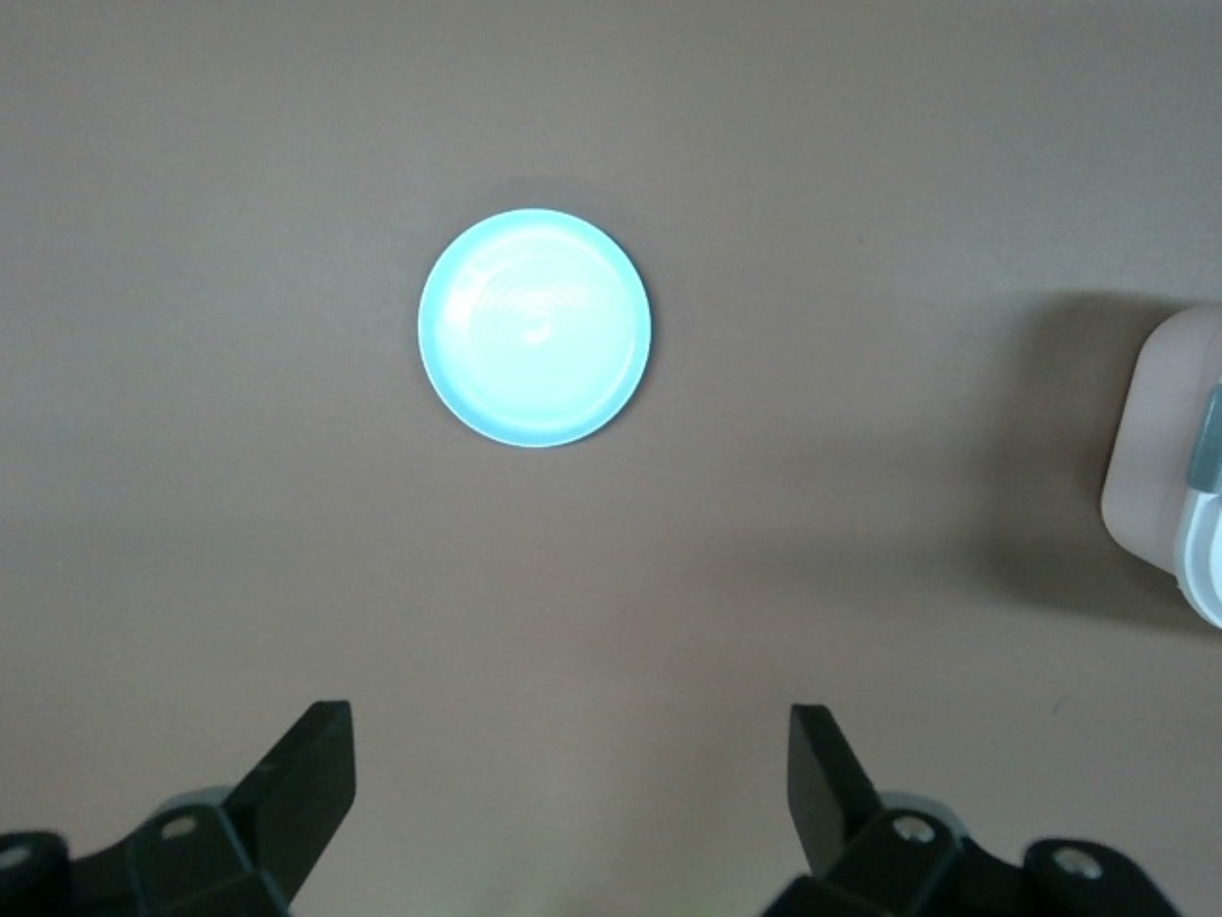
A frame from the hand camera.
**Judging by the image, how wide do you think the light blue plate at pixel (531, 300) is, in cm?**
It measures about 18.3 centimetres.

